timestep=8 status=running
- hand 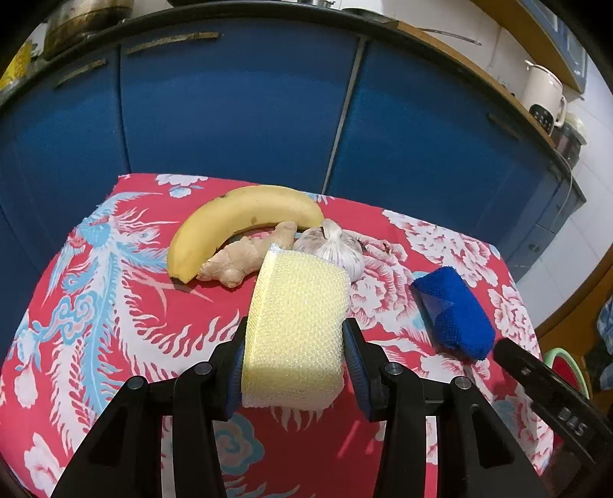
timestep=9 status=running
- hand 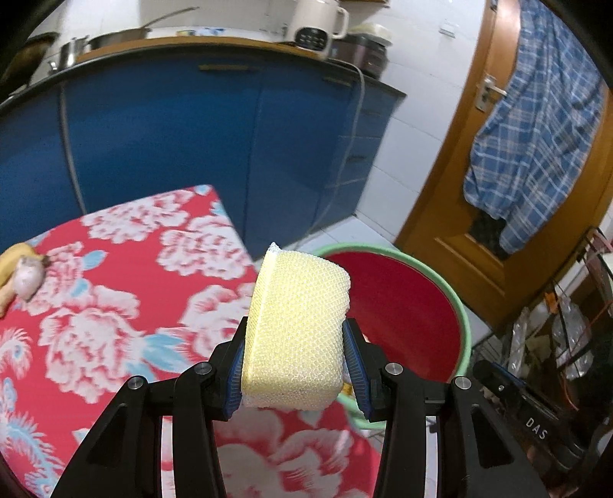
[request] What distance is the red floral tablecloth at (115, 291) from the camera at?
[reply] 0.183 metres.
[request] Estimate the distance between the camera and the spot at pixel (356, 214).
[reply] 1.377 metres.
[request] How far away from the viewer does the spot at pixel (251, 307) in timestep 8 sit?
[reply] 0.109 metres.
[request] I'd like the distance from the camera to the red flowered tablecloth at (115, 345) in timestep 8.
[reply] 0.117 metres.
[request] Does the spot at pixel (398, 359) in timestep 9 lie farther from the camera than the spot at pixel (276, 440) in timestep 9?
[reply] Yes.
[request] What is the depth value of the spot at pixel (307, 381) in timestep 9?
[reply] 0.095 metres.
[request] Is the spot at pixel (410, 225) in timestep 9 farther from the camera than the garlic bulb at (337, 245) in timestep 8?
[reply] Yes.
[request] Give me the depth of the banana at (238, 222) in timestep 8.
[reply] 0.186 metres.
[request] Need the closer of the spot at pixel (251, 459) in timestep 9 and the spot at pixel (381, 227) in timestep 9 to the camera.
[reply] The spot at pixel (251, 459) in timestep 9.
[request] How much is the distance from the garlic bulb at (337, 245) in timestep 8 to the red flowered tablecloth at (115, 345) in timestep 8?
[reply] 0.173 metres.
